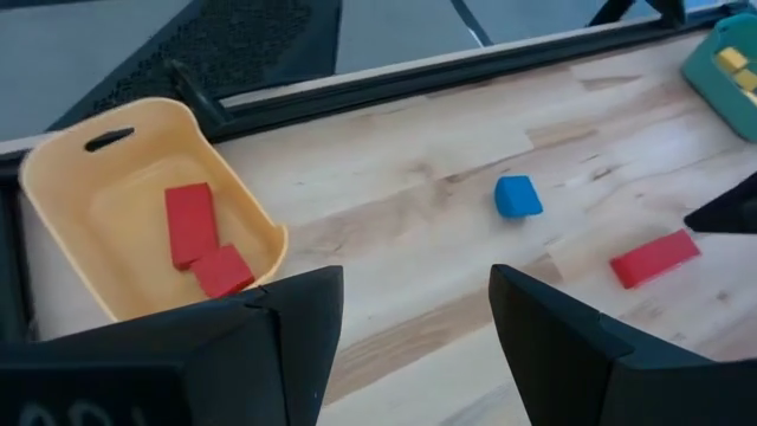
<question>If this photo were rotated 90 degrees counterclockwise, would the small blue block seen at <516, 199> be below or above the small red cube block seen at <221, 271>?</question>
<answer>above</answer>
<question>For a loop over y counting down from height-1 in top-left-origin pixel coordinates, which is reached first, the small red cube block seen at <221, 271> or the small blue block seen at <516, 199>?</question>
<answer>the small red cube block</answer>
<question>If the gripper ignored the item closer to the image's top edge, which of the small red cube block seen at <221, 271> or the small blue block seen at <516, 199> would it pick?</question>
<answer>the small red cube block</answer>
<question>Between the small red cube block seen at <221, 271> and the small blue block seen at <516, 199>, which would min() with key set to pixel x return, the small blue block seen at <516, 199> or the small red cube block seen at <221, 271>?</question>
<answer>the small red cube block</answer>
